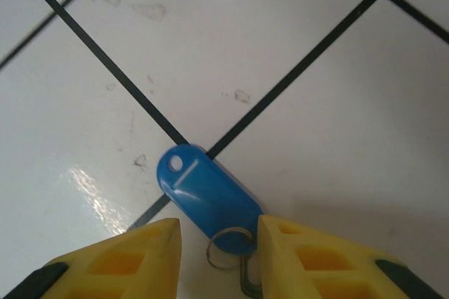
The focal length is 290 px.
The arm's lateral step to align the jaws with the blue key is 3 mm to the left.
The forward offset of the blue key from the gripper's fingertips along the gripper's pointing direction is 17 mm.
